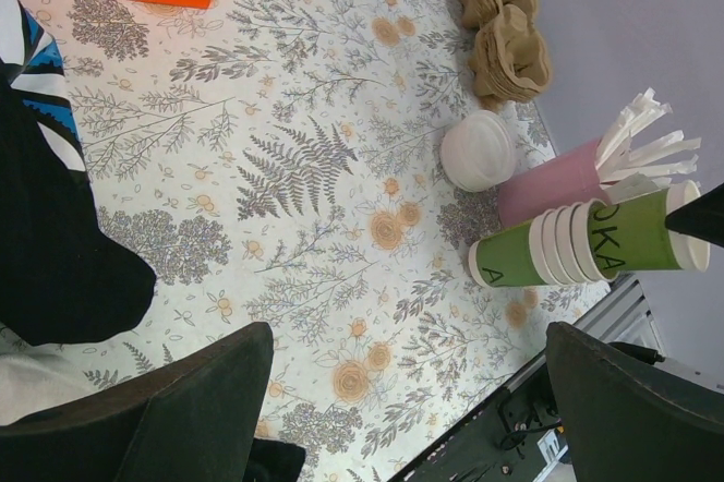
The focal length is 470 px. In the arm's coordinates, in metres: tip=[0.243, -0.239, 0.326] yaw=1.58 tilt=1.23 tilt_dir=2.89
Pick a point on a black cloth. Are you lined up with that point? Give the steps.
Black cloth: at (47, 275)
Spot straight below the gripper: (196, 370)
Gap right in the image ≈ -0.109 m
Gap up in the image ≈ 0.051 m
Image right, in the arm's axes = (cos(yaw), sin(yaw)) = (cos(1.58), sin(1.58)) = (-0.009, 1.000)
Image up, in the arm's axes = (-sin(yaw), cos(yaw)) = (-1.000, -0.009)
Move = gap right * image right + gap up * image up = -0.109 * (-0.009, 1.000) + 0.051 * (-1.000, -0.009) = (-0.050, -0.109) m
Goal = tip + move = (0.243, -0.239) + (-0.050, -0.109) = (0.193, -0.348) m
Distance to move = sqrt((-0.050)^2 + (-0.109)^2) = 0.120 m
Lined up (within 0.02 m)? 0.120 >= 0.02, so no
